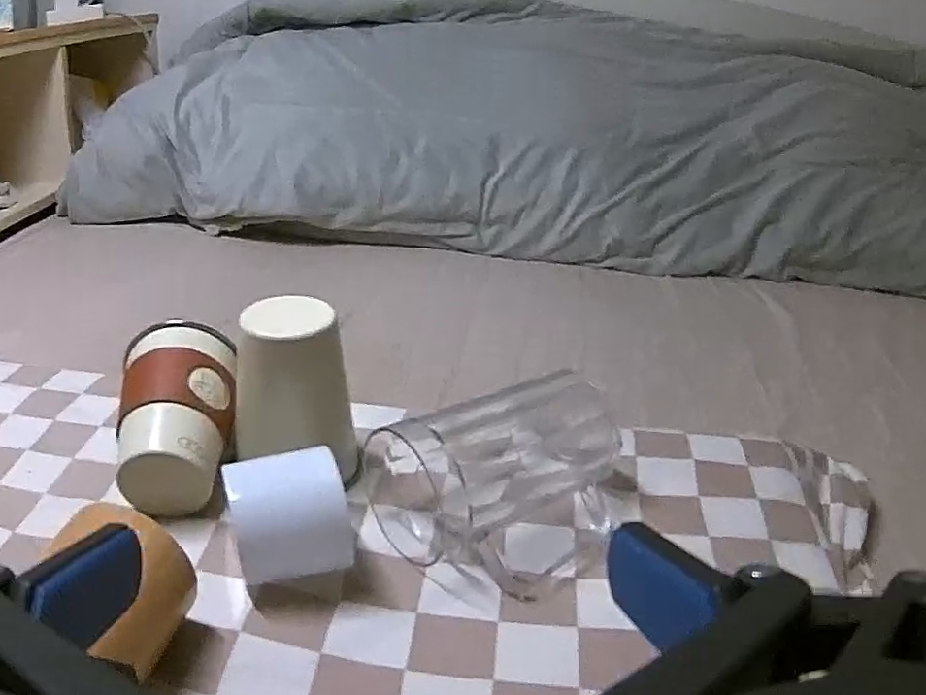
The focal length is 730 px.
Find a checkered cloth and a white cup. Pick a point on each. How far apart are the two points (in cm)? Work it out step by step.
Checkered cloth: pixel (383, 642), depth ≈ 32.1 cm
White cup: pixel (292, 387), depth ≈ 39.6 cm
Gap in the image plane ≈ 12.7 cm
Depth gap = 39.6 - 32.1 = 7.5 cm
Straight-line distance = sqrt(gap in the image plane^2 + depth gap^2) = sqrt(12.7^2 + 7.5^2) = 14.7 cm
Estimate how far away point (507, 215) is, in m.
0.987
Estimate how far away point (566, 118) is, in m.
1.001
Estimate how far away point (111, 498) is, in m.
0.410
